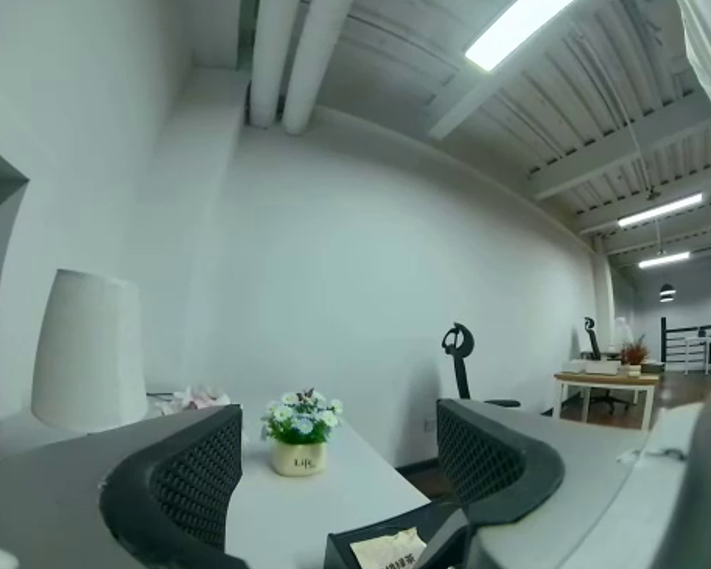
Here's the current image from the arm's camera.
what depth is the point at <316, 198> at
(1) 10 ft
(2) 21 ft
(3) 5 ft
(3) 5 ft

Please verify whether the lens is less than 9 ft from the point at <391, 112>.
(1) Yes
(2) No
(1) Yes

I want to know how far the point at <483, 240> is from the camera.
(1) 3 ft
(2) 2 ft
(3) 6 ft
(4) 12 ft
(3) 6 ft

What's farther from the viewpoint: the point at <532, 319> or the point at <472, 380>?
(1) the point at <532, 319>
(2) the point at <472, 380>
(1) the point at <532, 319>

